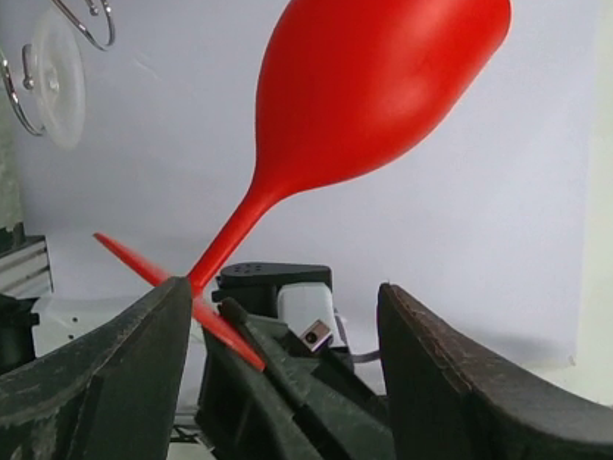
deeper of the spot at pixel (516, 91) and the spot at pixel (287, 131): The spot at pixel (516, 91).
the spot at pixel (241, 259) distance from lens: 90.8 centimetres.
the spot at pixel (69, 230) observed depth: 88.8 centimetres.
